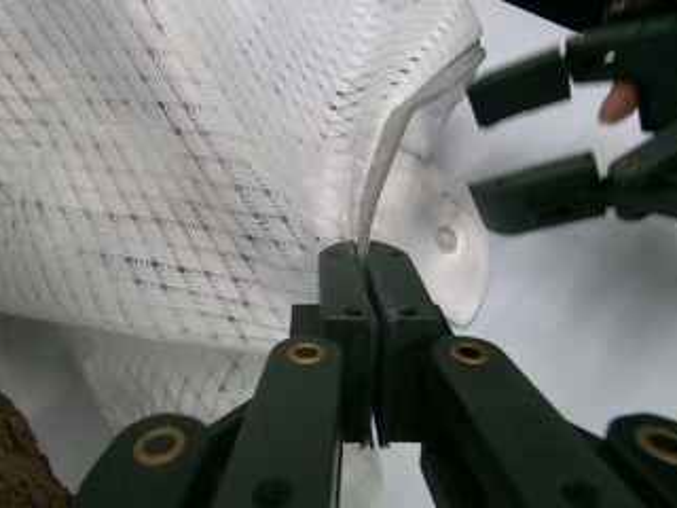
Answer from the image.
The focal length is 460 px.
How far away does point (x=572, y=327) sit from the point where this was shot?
Around 19.9 cm.

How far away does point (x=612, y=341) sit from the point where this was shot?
Around 19.8 cm.

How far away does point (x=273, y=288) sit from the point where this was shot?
Around 11.6 cm.

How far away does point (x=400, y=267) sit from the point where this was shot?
Around 9.4 cm.

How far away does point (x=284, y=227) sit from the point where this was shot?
Around 11.4 cm.

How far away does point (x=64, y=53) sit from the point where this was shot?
Around 11.0 cm.

